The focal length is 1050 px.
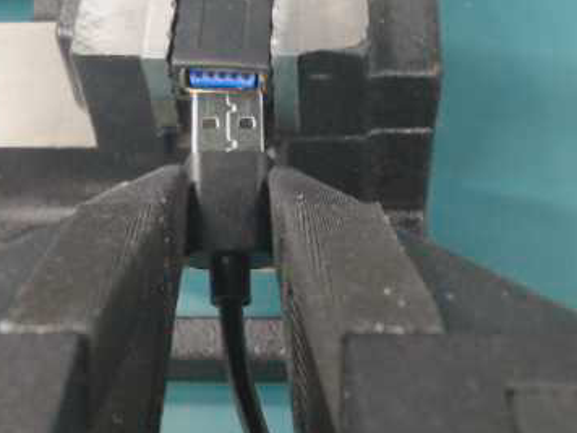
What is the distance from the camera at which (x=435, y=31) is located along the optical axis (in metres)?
0.18

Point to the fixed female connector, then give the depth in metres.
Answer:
(224, 31), 0.171 metres

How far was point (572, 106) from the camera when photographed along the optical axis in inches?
8.81

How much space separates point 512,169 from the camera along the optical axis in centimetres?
21.1

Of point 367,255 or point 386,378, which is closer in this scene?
point 386,378

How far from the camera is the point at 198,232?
16.3 cm

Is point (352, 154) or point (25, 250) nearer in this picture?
point (25, 250)

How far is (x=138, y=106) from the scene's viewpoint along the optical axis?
17.5 cm

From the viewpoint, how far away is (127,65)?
167 mm

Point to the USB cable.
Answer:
(227, 216)

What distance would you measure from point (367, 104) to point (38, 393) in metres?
0.11

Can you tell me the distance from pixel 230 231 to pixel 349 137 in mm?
32

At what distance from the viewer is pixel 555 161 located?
214 millimetres

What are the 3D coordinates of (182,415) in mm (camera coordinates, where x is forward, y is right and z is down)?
(185, -19, 35)

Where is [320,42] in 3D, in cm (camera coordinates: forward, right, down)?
(16.8, 0.5, -2.8)

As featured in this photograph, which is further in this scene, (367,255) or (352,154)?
(352,154)

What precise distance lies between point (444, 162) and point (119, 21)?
75 mm

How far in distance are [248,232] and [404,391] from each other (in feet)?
0.27

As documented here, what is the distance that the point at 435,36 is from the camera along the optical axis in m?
0.18
